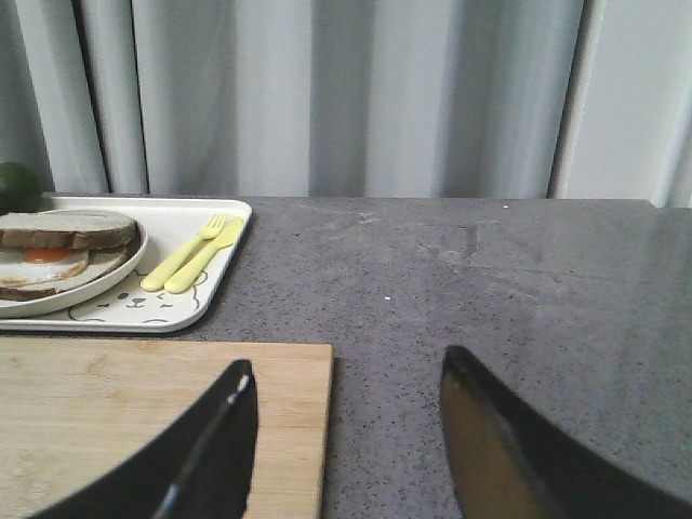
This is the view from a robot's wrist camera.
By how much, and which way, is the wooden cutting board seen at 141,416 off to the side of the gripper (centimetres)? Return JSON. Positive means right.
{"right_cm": -13.5}
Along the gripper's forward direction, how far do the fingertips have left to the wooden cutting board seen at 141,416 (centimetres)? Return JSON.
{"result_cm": 18.8}
